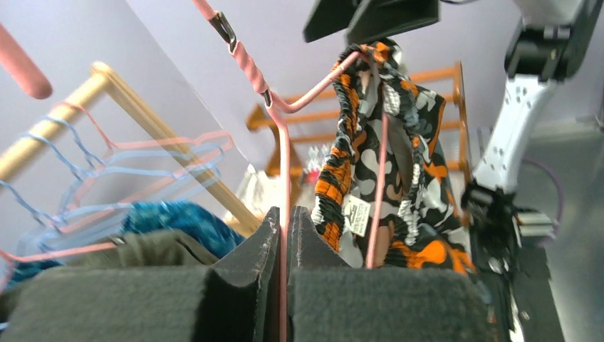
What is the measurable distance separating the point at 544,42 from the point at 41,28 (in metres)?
0.921

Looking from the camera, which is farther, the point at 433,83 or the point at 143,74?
the point at 143,74

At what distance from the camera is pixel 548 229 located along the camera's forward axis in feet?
1.949

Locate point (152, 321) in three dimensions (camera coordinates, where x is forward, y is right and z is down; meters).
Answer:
(0.030, -0.015, 0.014)

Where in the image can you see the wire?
[285, 164]

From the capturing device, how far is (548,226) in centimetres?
59.7

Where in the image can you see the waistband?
[356, 107]

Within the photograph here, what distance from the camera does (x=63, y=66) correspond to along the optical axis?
0.653 m

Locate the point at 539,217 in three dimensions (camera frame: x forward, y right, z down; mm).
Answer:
(615, 474, 87)

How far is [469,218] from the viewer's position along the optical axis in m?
0.674

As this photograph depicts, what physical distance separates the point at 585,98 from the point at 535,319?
522 mm

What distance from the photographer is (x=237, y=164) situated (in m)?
1.152

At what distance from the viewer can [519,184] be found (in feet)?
2.263

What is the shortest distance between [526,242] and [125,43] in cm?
103.4

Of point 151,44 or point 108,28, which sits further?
point 151,44

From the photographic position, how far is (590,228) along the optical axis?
0.574 meters

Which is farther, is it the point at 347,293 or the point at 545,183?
the point at 545,183

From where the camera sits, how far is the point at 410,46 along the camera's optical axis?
0.713 m

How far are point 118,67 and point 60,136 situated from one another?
1.141 ft
